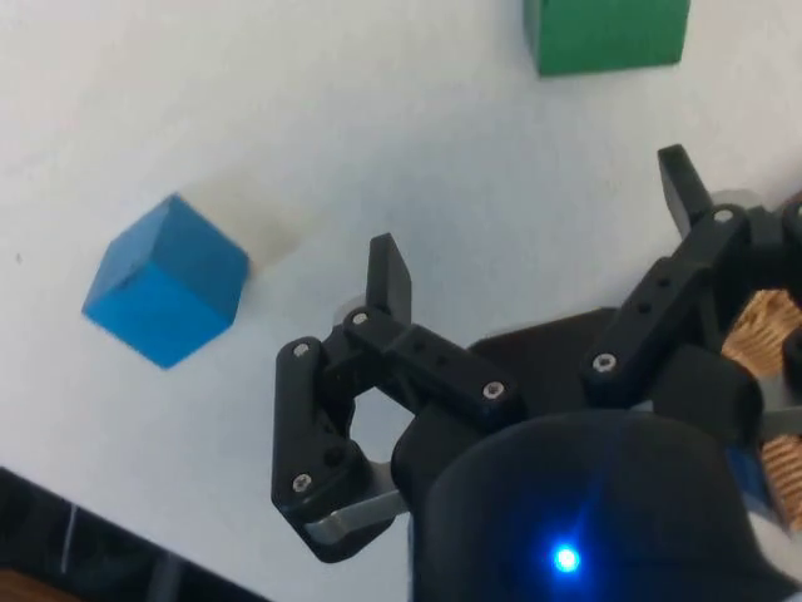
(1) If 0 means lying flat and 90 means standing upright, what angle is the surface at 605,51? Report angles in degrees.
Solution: Around 12°
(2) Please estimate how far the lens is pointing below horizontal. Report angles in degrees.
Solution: Around 48°
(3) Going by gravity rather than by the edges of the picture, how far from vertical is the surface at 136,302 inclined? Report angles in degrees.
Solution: Around 90°
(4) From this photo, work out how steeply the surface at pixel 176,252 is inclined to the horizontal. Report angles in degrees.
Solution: Around 89°
